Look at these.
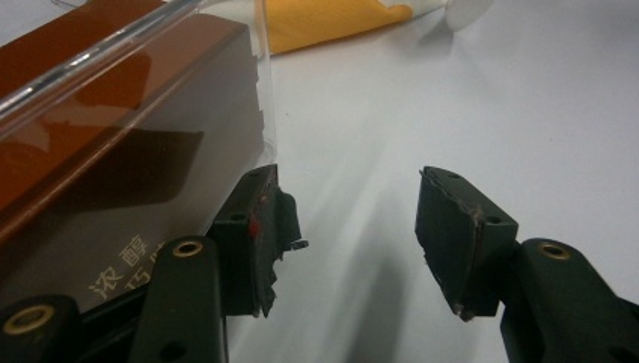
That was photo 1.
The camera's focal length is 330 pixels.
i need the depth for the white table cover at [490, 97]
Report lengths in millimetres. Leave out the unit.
174
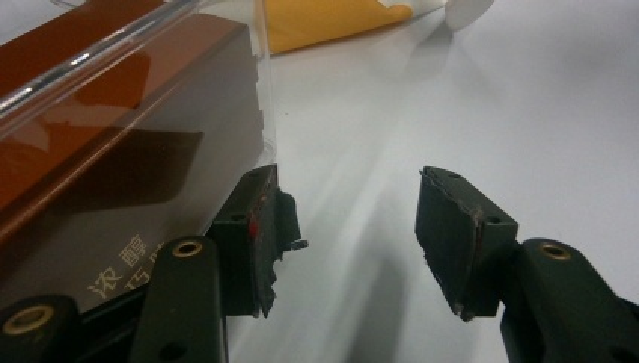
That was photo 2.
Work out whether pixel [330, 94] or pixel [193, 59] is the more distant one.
pixel [330, 94]
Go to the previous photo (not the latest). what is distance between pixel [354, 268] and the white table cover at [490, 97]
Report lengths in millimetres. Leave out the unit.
124
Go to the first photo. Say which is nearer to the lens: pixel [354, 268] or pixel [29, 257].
pixel [29, 257]
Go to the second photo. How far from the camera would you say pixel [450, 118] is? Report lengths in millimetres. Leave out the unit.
162
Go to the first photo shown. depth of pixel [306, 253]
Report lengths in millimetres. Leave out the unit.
117
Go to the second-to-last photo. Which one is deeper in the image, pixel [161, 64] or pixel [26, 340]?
pixel [161, 64]
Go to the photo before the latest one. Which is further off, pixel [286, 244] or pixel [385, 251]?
pixel [385, 251]
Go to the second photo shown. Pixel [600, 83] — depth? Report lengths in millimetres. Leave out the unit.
186
